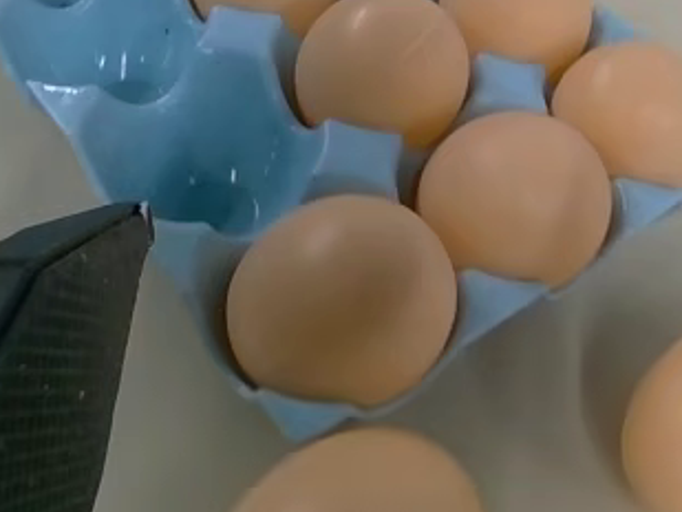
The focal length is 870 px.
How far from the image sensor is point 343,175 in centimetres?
18.0

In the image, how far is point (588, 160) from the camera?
170mm

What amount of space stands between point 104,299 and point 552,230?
0.328 feet

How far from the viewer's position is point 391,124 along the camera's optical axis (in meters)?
0.19

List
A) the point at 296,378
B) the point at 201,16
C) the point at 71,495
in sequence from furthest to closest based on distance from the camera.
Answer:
the point at 201,16 > the point at 296,378 > the point at 71,495

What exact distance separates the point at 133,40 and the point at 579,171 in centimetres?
12.7

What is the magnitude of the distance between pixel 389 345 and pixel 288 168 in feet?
0.21

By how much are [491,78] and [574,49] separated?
31mm

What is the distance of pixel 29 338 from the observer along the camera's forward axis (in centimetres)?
7.3

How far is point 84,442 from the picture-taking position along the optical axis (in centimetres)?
8.4

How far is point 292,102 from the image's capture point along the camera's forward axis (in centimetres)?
20.4

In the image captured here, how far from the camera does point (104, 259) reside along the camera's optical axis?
0.09m

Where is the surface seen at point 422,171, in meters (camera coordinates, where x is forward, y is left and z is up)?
(0.191, -0.018, 0.019)

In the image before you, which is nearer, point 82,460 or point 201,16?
point 82,460

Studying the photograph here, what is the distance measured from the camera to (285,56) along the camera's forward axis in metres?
0.21

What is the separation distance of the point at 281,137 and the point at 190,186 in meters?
0.02

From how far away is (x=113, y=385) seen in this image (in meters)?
0.09

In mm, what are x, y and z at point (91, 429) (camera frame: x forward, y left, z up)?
(87, 23, -16)

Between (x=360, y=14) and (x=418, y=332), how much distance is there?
0.252 feet

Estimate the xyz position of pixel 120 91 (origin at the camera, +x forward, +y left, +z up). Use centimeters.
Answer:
(22.8, 5.7, 4.3)

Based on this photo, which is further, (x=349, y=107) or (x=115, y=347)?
(x=349, y=107)

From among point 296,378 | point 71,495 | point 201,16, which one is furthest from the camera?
point 201,16
